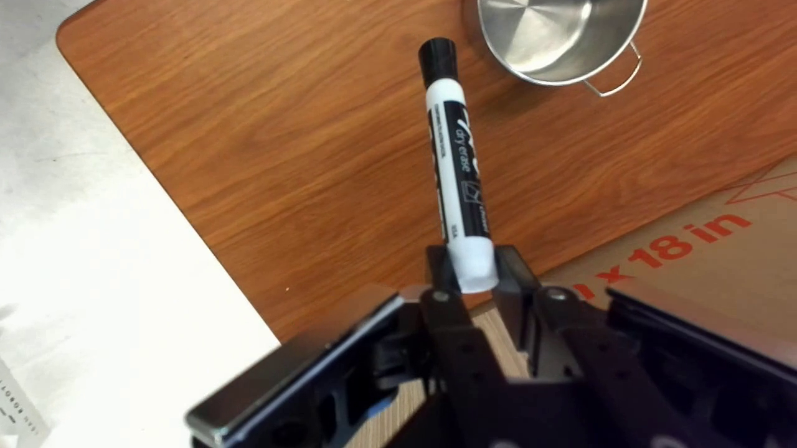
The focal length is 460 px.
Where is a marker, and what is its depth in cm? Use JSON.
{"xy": [444, 146], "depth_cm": 17.8}
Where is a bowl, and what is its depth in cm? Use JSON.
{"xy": [607, 52], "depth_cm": 28.4}
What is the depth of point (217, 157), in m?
0.344
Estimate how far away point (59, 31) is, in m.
0.311
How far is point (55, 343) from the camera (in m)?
1.065
